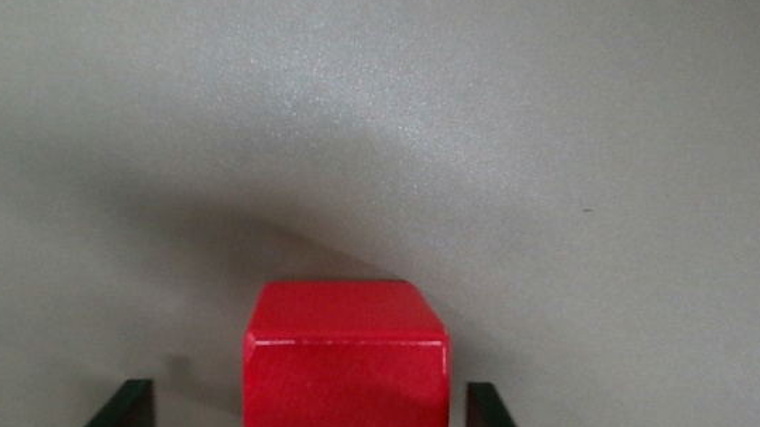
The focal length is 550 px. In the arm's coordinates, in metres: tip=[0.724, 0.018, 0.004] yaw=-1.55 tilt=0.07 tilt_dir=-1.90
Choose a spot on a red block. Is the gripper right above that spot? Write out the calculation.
Red block: pixel (346, 358)
Spot straight below the gripper: (311, 395)
Gap right in the image ≈ 0.009 m
Gap up in the image ≈ 0.027 m
Image right, in the arm's axes = (cos(yaw), sin(yaw)) = (cos(-1.55), sin(-1.55)) = (0.021, -1.000)
Image up, in the arm's axes = (-sin(yaw), cos(yaw)) = (1.000, 0.021)
Move = gap right * image right + gap up * image up = 0.009 * (0.021, -1.000) + 0.027 * (1.000, 0.021) = (0.027, -0.008) m
New position = tip + move = (0.724, 0.018) + (0.027, -0.008) = (0.751, 0.010) m
Length of the move = sqrt(0.027^2 + (-0.008)^2) = 0.028 m
Lined up (within 0.02 m)? 0.028 >= 0.02, so no
